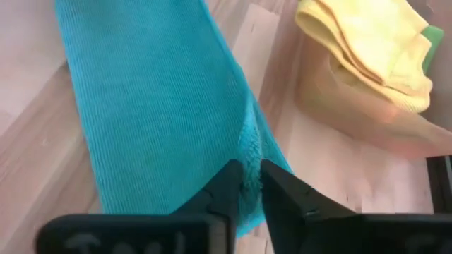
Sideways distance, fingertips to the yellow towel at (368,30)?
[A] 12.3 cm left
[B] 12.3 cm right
[B]
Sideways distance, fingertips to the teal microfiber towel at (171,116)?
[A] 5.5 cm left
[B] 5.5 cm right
[A]
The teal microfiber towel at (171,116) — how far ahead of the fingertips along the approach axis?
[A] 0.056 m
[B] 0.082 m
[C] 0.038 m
[B]
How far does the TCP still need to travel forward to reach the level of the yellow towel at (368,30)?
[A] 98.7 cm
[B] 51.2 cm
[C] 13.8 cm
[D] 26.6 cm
[C]
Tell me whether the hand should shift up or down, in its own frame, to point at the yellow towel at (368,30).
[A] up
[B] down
[A]
